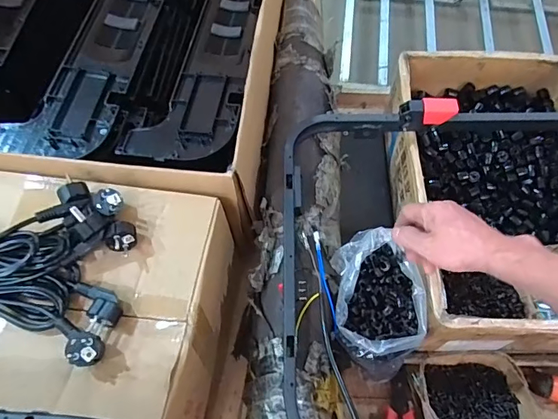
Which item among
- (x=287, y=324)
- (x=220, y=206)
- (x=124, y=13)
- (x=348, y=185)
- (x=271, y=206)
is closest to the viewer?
(x=287, y=324)

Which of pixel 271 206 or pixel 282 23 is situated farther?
pixel 282 23

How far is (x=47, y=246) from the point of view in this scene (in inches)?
21.87

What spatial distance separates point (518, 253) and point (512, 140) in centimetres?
48.8

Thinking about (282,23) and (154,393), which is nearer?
(154,393)

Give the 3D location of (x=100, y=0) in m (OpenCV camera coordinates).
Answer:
(-0.311, -0.366, 0.788)

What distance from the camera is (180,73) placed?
0.753 metres

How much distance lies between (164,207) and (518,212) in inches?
25.25

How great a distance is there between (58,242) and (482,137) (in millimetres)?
764

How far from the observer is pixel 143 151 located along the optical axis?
67.1 cm

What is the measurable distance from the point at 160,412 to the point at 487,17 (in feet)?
7.255

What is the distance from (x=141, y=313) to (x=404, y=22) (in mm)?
2219

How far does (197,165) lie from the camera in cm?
65.7

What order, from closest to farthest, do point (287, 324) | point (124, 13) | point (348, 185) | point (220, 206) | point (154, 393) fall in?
point (154, 393)
point (287, 324)
point (220, 206)
point (124, 13)
point (348, 185)

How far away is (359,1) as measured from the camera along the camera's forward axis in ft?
7.357

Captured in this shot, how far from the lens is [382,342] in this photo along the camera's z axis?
1.902 feet

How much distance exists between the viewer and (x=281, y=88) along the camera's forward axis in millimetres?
776

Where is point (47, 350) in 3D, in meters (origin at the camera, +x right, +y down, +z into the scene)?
(-0.267, 0.163, 0.520)

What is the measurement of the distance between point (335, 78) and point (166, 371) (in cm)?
160.9

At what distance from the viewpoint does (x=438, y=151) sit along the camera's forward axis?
854mm

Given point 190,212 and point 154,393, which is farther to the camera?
point 190,212

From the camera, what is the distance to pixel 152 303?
0.540 m

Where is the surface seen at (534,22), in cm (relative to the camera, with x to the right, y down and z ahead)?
(128.6, -94.2, 211.6)
